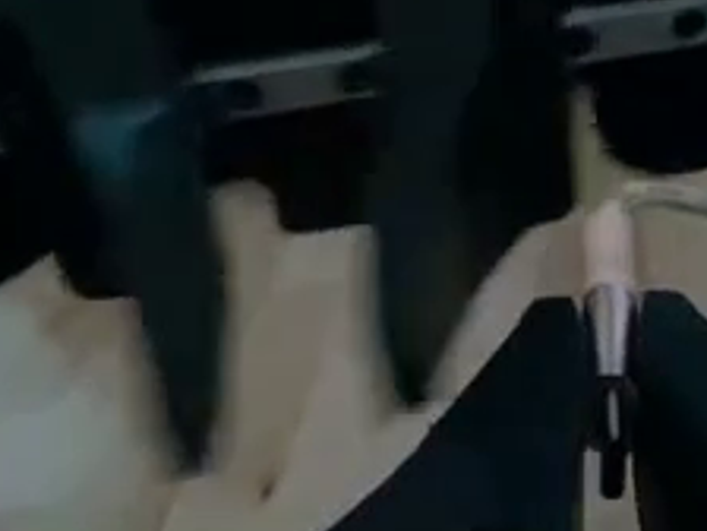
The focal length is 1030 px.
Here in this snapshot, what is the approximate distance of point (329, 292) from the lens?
0.429 metres

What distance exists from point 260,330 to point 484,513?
0.370 metres

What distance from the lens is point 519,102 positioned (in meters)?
0.158

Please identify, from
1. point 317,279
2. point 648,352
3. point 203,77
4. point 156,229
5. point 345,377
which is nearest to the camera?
point 648,352

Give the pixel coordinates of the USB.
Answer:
(610, 263)

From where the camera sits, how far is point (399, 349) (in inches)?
4.87

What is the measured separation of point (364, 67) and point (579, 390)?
0.103 m

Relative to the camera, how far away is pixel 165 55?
0.159 meters

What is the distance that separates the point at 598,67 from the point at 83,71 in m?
0.091

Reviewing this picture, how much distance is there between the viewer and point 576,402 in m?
0.079

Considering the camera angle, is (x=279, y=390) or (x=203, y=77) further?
(x=279, y=390)

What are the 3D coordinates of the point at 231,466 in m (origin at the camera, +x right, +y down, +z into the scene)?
(-0.040, 0.068, 0.367)

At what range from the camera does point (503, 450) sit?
7.1 centimetres

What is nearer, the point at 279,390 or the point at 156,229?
the point at 156,229

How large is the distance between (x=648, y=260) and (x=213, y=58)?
222 mm

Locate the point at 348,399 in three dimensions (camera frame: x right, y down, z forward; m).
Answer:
(0.000, 0.046, 0.368)

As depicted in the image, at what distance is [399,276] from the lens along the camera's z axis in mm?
122

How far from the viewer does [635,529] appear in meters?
0.270
